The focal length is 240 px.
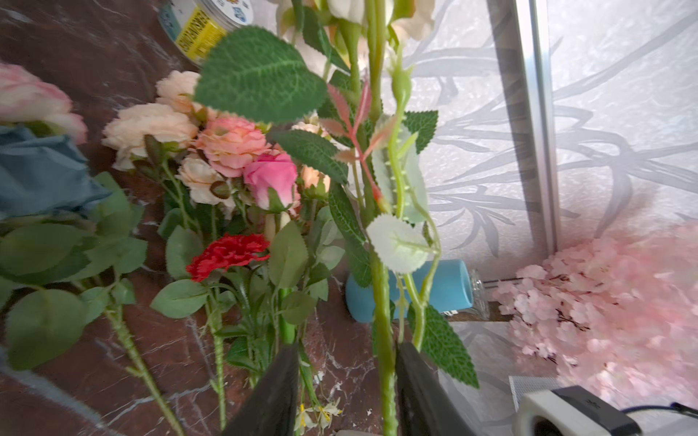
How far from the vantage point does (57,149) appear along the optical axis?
0.150 m

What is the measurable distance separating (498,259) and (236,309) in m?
0.793

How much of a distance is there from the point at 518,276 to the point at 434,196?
306 mm

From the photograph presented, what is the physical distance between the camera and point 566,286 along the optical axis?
573mm

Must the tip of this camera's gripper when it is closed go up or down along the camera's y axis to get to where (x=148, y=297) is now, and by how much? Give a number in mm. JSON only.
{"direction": "down", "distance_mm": 20}

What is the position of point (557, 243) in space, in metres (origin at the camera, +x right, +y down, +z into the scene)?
(0.538, 0.065, 0.624)

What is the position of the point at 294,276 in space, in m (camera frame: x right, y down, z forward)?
(-0.053, 0.056, 0.243)

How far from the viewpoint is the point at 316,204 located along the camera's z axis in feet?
1.149

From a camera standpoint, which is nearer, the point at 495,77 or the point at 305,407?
the point at 305,407

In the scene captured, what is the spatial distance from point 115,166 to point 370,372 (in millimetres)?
501

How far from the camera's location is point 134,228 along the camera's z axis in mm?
233

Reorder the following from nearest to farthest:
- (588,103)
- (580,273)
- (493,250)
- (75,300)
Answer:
1. (75,300)
2. (588,103)
3. (580,273)
4. (493,250)

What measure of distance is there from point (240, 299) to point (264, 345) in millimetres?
54

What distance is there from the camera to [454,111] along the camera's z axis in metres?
0.450

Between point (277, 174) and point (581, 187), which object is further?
point (581, 187)

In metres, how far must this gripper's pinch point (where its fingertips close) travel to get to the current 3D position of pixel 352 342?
0.407

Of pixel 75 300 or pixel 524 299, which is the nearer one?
pixel 75 300

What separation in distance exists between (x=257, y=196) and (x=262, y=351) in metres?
0.153

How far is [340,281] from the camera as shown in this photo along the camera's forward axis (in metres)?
0.477

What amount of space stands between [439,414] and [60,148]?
0.235 metres

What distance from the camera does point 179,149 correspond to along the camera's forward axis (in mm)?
246

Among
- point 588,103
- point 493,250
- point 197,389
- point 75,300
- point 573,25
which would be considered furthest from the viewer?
point 493,250

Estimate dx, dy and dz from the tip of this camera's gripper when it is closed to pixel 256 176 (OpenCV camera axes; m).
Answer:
(-0.088, -0.087, 0.140)

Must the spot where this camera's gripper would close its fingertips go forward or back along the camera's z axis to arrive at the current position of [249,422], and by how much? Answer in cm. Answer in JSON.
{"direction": "back", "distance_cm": 3.6}

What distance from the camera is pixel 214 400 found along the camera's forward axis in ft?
0.835

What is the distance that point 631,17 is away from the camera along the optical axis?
1.055 ft

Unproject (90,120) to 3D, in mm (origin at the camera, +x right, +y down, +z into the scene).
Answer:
(-240, -85, 227)
